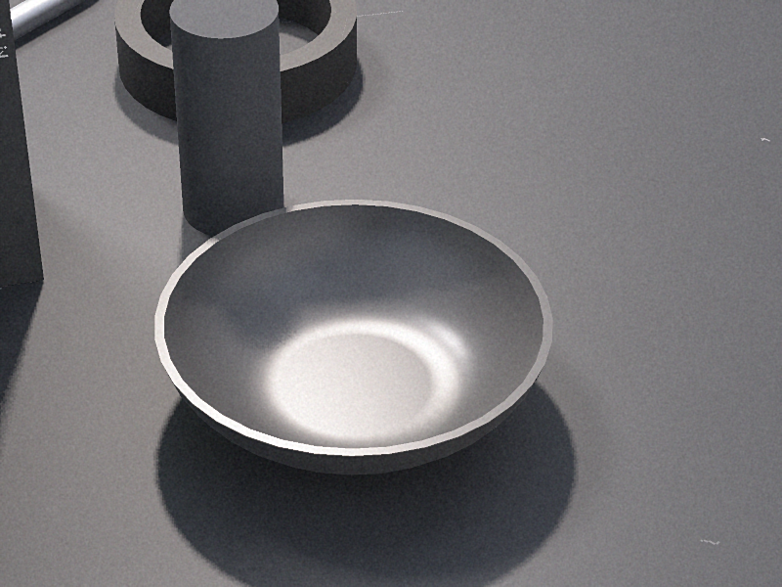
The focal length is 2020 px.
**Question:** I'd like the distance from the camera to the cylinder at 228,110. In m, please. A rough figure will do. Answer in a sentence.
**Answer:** I'd say 0.69 meters.

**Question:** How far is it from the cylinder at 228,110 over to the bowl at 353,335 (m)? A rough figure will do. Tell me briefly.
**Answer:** roughly 0.09 meters

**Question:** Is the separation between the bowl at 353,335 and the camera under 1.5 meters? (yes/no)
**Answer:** yes

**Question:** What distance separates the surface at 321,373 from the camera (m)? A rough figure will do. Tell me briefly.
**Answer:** 0.66 meters or so.

